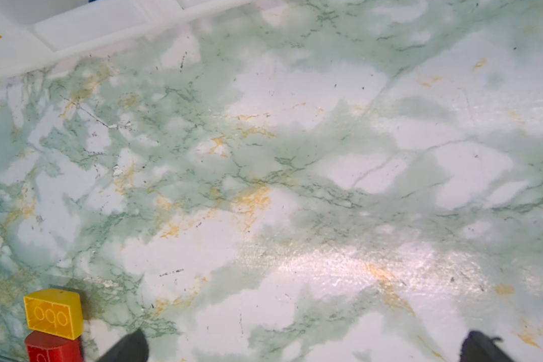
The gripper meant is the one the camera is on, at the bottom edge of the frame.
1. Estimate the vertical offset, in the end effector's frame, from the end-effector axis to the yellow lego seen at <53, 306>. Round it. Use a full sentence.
The up/down move of the end effector in its own frame that lines it up with the yellow lego seen at <53, 306> is 0.17 m down.
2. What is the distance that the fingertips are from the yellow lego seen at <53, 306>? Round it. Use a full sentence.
From the fingertips, the distance to the yellow lego seen at <53, 306> comes to 0.33 m.
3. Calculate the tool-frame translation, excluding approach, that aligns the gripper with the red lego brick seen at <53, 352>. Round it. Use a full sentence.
The alignment correction needed for the red lego brick seen at <53, 352> in the gripper frame is 0.23 m left and 0.21 m down.
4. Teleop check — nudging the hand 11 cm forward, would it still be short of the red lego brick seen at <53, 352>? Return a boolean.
true
